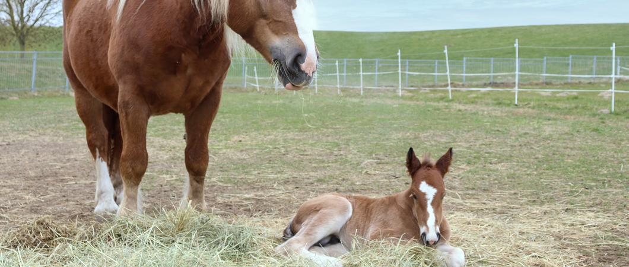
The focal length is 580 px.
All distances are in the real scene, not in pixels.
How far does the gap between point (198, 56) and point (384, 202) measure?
5.83ft

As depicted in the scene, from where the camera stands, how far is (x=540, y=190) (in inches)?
250

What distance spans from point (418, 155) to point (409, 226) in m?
4.49

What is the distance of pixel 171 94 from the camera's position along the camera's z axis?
419 centimetres

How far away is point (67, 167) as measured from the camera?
25.8 feet

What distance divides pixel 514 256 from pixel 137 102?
9.45 feet

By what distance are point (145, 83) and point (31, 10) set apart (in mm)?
32400

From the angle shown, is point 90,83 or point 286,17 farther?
point 90,83

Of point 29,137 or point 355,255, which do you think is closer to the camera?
point 355,255

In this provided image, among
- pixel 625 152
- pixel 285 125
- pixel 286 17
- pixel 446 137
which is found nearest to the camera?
pixel 286 17

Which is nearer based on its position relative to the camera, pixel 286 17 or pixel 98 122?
pixel 286 17

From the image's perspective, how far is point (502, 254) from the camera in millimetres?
4004

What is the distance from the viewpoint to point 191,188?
4844 mm

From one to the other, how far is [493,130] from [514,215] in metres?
6.63

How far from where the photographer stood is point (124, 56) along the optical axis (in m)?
4.10

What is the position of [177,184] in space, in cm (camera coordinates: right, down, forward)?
(-160, 60, 671)

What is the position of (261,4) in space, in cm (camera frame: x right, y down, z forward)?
(-33, -81, 362)

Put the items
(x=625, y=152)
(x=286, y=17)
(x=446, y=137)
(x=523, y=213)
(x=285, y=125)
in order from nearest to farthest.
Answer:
1. (x=286, y=17)
2. (x=523, y=213)
3. (x=625, y=152)
4. (x=446, y=137)
5. (x=285, y=125)

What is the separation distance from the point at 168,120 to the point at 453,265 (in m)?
12.5

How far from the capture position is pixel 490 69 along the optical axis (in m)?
40.9

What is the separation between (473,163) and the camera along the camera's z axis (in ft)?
26.2

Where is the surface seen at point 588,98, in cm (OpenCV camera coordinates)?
(1006, -129, 2112)

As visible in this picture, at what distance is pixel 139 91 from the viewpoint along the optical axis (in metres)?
4.14
